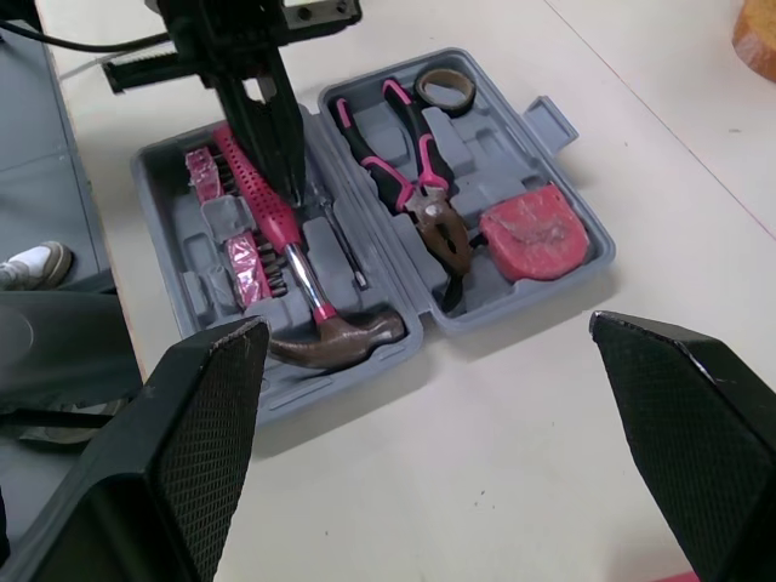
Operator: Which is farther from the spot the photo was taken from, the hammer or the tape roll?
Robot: the tape roll
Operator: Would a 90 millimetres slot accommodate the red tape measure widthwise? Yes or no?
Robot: yes
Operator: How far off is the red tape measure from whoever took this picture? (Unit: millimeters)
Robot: 283 millimetres
